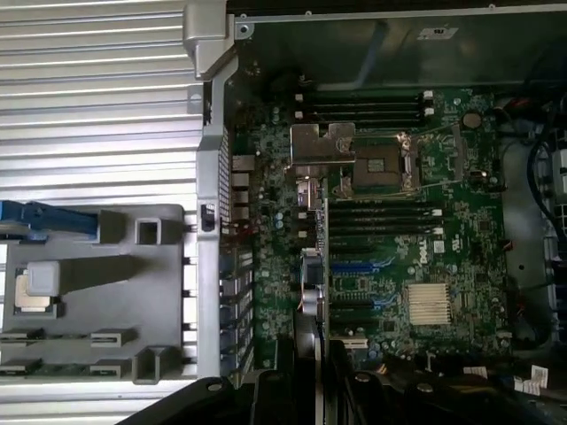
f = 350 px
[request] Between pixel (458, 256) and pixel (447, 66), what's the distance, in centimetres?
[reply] Roughly 20.6 cm.
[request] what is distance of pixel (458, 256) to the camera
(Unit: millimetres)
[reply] The camera is 392 mm from pixel (458, 256).
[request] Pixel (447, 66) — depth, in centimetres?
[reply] Pixel (447, 66) sits about 36.2 cm away.
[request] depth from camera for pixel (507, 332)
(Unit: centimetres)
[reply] Looks like 38.2 cm.
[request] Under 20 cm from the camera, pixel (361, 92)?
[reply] no
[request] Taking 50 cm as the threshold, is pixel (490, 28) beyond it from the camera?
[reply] no
